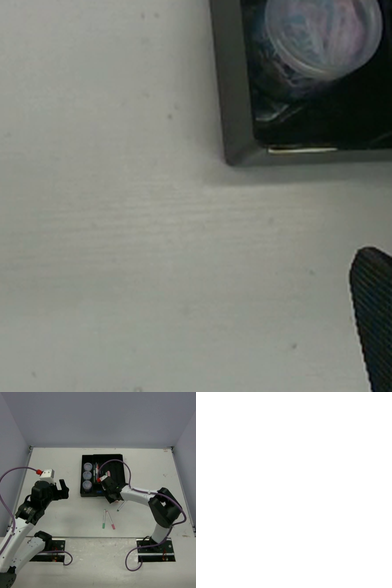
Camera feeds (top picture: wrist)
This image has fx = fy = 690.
Please report the distance between the lens and the spot at pixel (311, 62). In inches, please.
=> ~13.6 inches
What distance is the spot at pixel (283, 142) from the camera at, in inches?
=> ~14.9 inches
I want to know how far the spot at pixel (82, 157) is from the camera. In inches, please.
=> ~14.1 inches
What's the 3D distance the spot at pixel (283, 142) to the spot at pixel (311, 62), in inches?
=> ~2.0 inches
Depth estimate for the spot at pixel (317, 232), please. In inches, please.
=> ~15.1 inches
the depth at the spot at pixel (384, 2), in inches?
=> ~14.1 inches
Not the pixel distance, the real one: how far is the spot at pixel (317, 232) from the spot at pixel (82, 157), in inches?
=> ~5.3 inches
